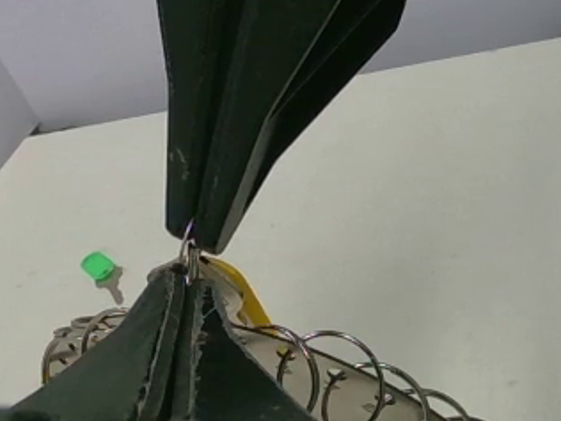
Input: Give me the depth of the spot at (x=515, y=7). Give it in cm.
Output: approximately 70.2 cm
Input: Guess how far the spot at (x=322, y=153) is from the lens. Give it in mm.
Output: approximately 641 mm
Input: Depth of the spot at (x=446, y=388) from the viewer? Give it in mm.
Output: approximately 418 mm
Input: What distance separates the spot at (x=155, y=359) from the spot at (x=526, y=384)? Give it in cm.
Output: approximately 35.6 cm
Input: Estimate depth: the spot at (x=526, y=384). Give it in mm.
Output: approximately 405 mm
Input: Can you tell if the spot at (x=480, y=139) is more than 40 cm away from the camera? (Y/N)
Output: Y
